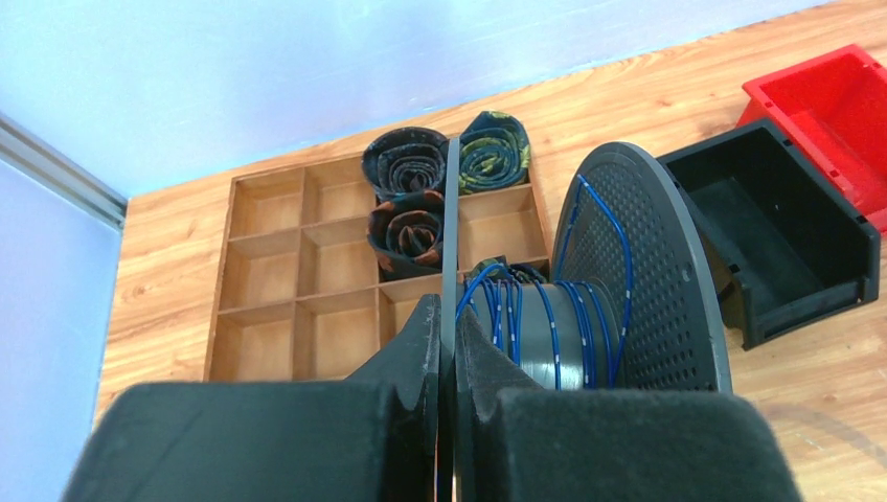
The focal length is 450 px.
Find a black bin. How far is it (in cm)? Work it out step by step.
Location: (790, 241)
Endpoints: (741, 128), (817, 318)
Span in pixels = √((817 − 741)² + (318 − 128)²) = 205 px
Actual span ≈ 18.1 cm
Depth = focal length × actual span / span in pixels = 450 × 18.1 / 205 = 39.7 cm
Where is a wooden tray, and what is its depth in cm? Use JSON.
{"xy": [309, 316], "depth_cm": 46.8}
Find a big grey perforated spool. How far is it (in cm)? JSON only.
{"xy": [676, 347], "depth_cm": 11.9}
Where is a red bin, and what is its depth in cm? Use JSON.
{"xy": [820, 96], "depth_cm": 47.2}
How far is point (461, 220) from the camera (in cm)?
50.2
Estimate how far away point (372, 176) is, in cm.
48.6
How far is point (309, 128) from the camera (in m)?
0.584
